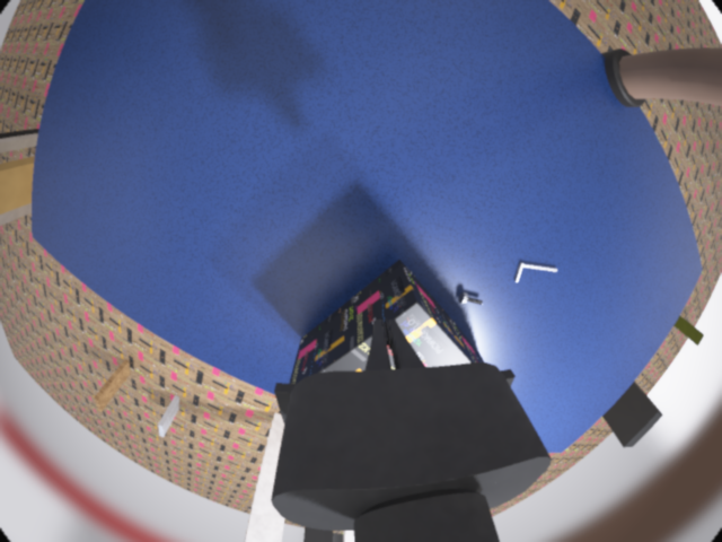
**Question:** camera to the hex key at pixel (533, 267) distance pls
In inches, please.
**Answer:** 11.9 in.

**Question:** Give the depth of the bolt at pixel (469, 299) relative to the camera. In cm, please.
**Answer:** 31.3 cm.

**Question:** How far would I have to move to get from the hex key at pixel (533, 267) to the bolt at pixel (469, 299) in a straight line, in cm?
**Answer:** 9.7 cm.

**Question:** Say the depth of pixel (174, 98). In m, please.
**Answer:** 0.219 m.

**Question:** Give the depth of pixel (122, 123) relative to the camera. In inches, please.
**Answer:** 8.7 in.

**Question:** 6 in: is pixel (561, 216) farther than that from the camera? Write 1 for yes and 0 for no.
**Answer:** 1

